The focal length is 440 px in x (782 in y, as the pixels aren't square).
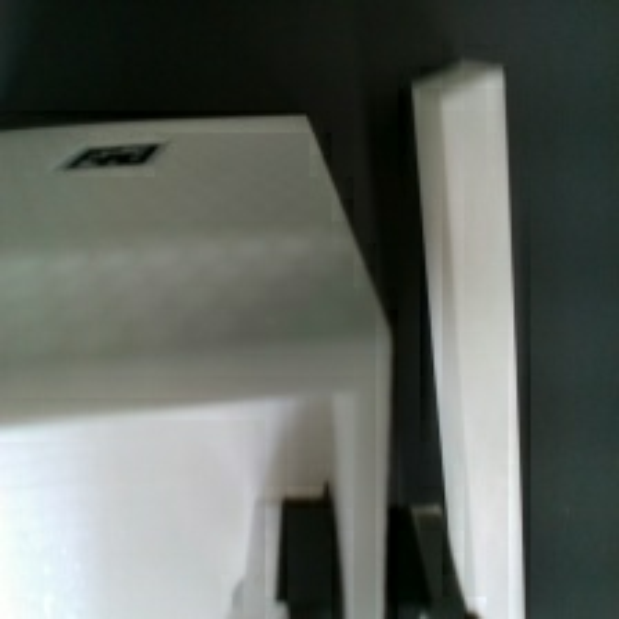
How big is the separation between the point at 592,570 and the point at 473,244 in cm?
14.1

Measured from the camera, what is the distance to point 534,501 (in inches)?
8.19

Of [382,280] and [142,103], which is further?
[382,280]

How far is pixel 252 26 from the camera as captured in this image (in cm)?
15.7

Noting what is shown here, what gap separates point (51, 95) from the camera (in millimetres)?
154

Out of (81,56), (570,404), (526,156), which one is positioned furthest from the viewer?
(570,404)

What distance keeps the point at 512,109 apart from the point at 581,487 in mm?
112

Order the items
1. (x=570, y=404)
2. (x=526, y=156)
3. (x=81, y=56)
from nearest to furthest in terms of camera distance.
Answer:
(x=81, y=56) < (x=526, y=156) < (x=570, y=404)

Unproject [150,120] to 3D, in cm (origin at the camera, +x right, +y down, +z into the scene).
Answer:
(-5.9, -3.8, 15.9)

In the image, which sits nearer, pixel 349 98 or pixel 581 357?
pixel 349 98

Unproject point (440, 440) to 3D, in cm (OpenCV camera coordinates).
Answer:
(5.7, 3.4, 19.6)

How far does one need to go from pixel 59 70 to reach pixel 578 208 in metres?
0.202

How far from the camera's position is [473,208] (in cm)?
14.6

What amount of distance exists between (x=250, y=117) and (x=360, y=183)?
0.147 feet

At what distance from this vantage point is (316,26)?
0.520ft

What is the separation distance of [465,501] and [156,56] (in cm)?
14.8

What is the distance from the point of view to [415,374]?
189mm

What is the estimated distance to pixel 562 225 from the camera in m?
0.183

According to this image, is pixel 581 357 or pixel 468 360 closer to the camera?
pixel 468 360

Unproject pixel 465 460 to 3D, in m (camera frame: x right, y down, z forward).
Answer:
(0.057, 0.033, 0.165)

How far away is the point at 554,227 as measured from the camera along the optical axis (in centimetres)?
18.3

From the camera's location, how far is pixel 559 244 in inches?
7.25

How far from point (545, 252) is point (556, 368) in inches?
1.27
